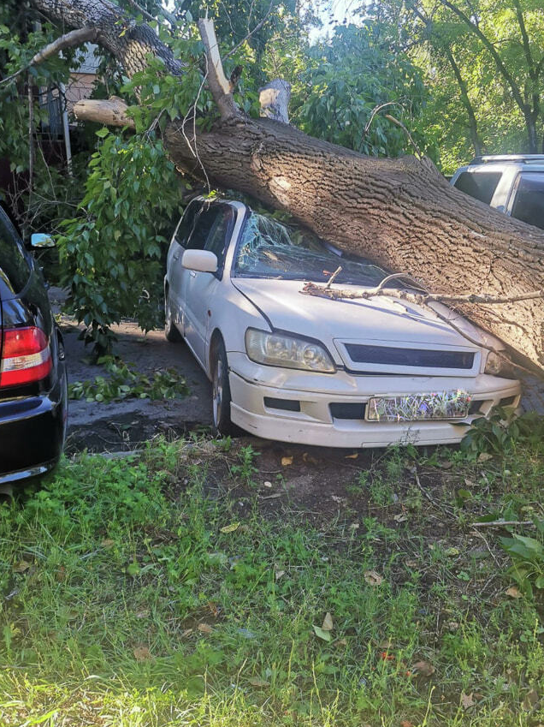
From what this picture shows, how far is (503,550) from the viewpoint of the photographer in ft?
10.8

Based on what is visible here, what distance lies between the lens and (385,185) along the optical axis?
5.29 meters

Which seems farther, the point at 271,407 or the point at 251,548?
the point at 271,407

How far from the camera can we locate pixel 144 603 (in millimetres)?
2959

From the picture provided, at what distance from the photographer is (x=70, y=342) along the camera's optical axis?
743 cm

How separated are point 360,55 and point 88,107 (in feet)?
12.2

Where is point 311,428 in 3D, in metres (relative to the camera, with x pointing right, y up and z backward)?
(0.24, -0.38, -3.97)

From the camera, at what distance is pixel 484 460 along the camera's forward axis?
412 centimetres

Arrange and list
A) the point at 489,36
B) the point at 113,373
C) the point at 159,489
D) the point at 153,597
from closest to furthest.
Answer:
the point at 153,597 < the point at 159,489 < the point at 113,373 < the point at 489,36

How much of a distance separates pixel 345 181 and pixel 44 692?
4227 mm

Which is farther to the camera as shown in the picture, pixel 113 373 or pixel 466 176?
pixel 466 176

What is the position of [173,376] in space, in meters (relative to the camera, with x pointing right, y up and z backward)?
(-0.85, -0.11, -5.85)

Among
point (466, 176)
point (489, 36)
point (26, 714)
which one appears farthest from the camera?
point (489, 36)

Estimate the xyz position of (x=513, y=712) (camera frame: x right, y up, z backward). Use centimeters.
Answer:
(87, -125, -243)

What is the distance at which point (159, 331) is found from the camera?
798 cm

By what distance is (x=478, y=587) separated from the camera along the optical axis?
10.1 ft

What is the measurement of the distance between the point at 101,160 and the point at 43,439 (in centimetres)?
364

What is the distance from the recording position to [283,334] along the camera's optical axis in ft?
13.1

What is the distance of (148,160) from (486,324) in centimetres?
324

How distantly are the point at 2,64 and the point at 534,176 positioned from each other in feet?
22.9

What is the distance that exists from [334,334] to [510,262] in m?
1.43

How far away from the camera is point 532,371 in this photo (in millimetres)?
4319

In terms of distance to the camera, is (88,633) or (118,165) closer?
(88,633)
